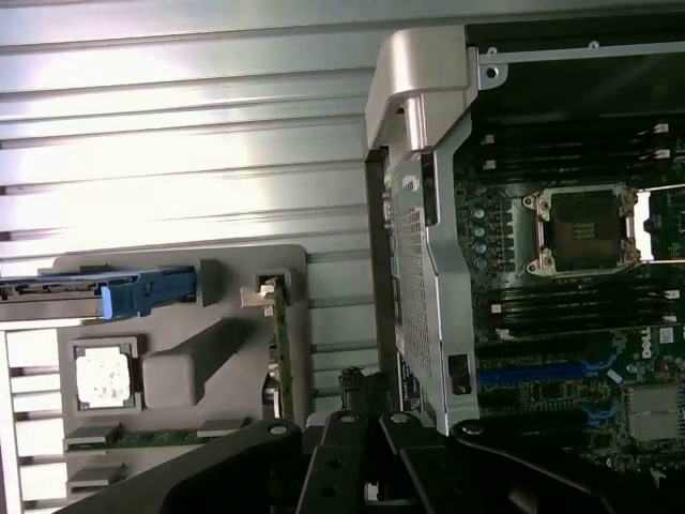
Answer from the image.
(1) How wide should I open the fingers to get around the CPU socket near (583,224)?
A. 186 mm B. 81 mm C. 123 mm
Solution: B
(2) how far away is the CPU socket near (583,224) from the camera in this shot
A. 93 mm B. 351 mm C. 145 mm D. 225 mm
Solution: B
